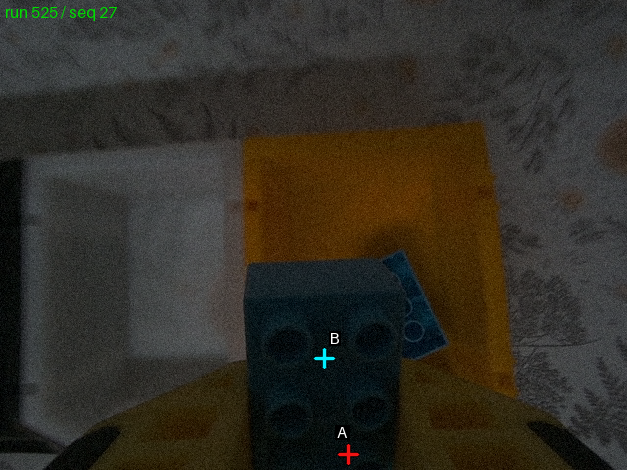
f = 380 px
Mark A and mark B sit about 2.2 centimeters from each other.
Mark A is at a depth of 7.9 centimeters.
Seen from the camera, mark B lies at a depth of 7.6 centimeters.
